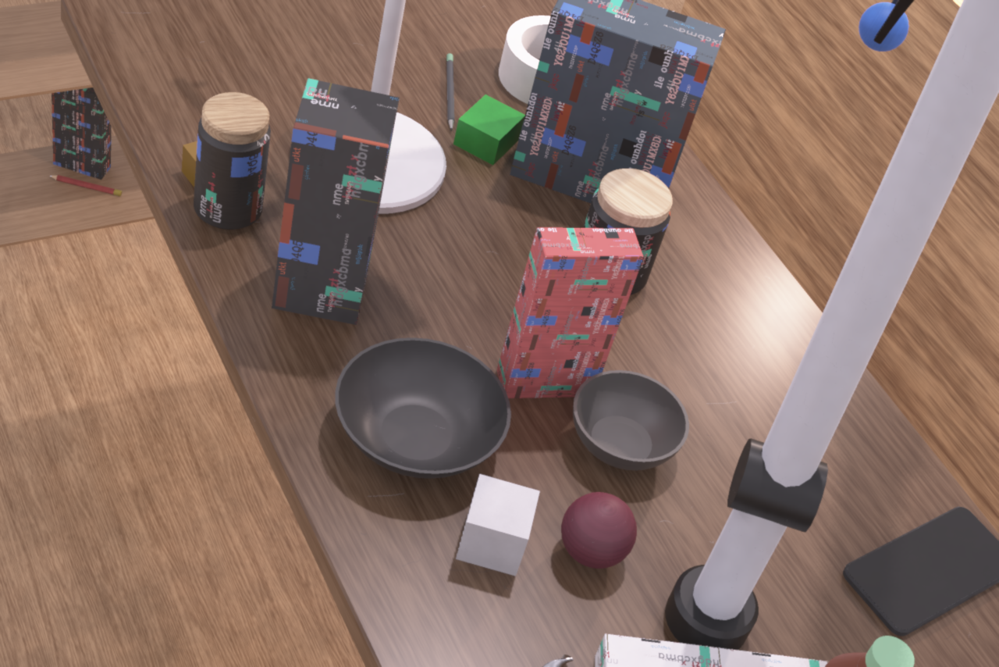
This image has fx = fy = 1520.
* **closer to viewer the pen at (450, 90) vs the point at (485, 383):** The point at (485, 383)
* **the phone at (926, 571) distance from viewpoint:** 131 centimetres
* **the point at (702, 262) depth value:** 154 centimetres
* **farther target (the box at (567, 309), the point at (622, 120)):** The point at (622, 120)
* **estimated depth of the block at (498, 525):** 120 centimetres
